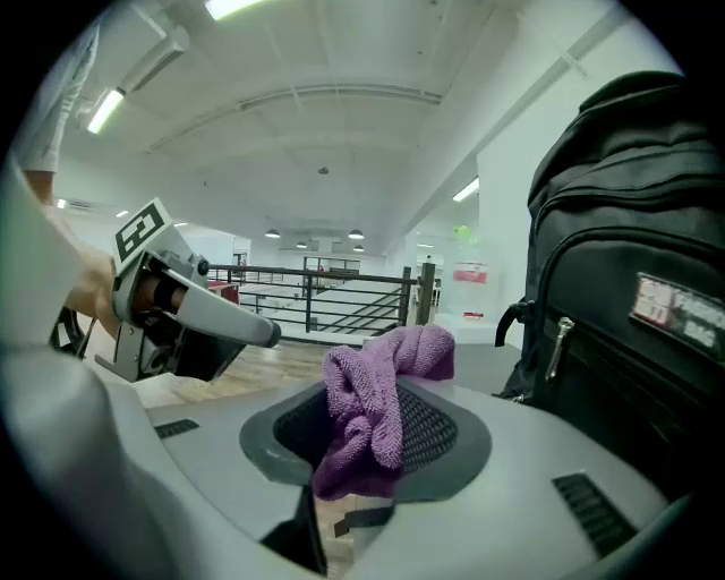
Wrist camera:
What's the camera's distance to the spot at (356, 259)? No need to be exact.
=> 483 cm
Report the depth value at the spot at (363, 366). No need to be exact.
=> 10 cm
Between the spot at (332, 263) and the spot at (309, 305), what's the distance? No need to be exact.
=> 250 cm
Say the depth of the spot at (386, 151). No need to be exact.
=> 271 cm
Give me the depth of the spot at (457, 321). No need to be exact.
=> 84 cm
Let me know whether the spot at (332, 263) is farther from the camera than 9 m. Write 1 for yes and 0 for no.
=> 0
